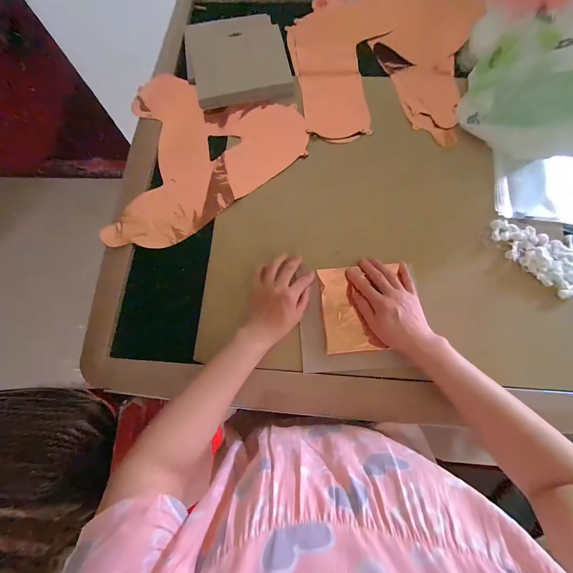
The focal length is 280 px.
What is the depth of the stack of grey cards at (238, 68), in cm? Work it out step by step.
Edges: (186, 68), (286, 55)
Actual size ≈ 21.0 cm
Size in pixels = √((286 - 186)² + (68 - 55)²) = 101 px
Depth = focal length × actual size / size in pixels = 280 × 21.0 / 101 = 58.2 cm
